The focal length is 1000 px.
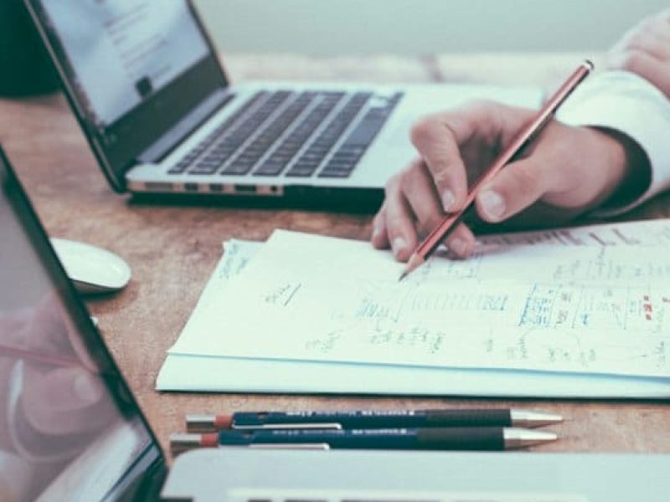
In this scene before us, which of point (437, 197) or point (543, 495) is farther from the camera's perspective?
point (437, 197)

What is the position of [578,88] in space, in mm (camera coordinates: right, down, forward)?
(233, -156, 938)

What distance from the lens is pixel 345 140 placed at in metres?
0.90

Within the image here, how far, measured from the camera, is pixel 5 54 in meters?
1.16

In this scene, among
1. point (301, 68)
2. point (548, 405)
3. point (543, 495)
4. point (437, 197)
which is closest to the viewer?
point (543, 495)

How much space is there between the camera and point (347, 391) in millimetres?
521

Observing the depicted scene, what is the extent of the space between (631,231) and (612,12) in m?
1.20

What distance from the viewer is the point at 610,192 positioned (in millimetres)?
772

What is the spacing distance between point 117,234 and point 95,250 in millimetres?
80

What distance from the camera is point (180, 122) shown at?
971 millimetres

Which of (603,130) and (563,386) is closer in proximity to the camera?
(563,386)

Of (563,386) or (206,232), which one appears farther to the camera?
(206,232)

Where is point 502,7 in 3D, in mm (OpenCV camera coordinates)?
(308, -448, 1816)

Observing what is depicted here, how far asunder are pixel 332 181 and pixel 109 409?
40 centimetres

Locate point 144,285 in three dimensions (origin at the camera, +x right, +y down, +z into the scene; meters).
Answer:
(-0.13, 0.02, 0.68)

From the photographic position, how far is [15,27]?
3.80 feet

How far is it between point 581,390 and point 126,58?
0.57 meters

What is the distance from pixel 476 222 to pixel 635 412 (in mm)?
270

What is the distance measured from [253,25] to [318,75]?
0.66 meters

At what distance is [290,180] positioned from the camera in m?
0.81

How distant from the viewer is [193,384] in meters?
0.54

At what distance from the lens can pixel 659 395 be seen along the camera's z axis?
1.64ft

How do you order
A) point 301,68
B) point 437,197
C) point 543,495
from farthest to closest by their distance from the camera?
point 301,68, point 437,197, point 543,495
